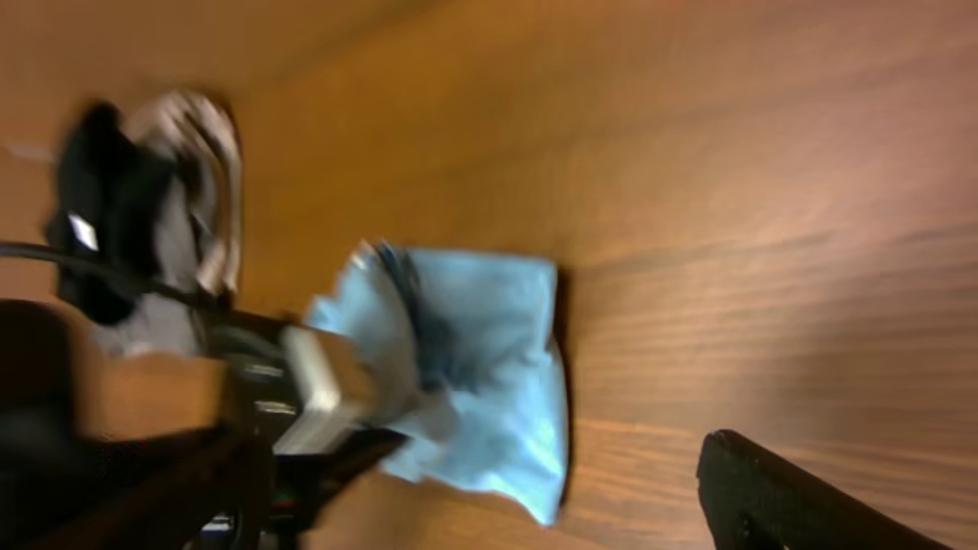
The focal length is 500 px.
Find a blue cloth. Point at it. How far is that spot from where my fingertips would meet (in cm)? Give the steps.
Where the fingertips would meet: pixel (483, 455), depth ≈ 9.5 cm
Blue cloth: pixel (443, 313), depth ≈ 41.5 cm
Ahead = object depth − fingertip depth = 41.5 − 9.5 = 32.0 cm
Right of the fingertips ≈ -3.4 cm
Down from the fingertips ≈ -0.1 cm
Distance = √(ahead² + right² + down²) = √(32.0² + (-3.4)² + (-0.1)²) = 32.2 cm
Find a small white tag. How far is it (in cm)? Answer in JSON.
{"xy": [83, 229], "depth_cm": 50.7}
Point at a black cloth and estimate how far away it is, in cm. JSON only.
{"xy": [113, 177], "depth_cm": 51.5}
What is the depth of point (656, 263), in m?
0.34
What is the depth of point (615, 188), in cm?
35.4
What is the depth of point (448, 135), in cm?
44.1
